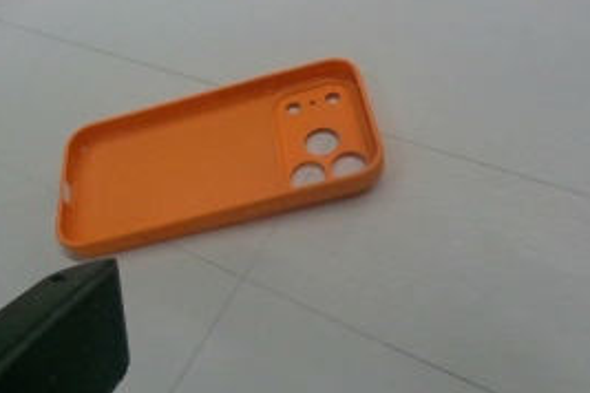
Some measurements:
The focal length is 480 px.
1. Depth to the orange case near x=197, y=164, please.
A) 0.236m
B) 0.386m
A
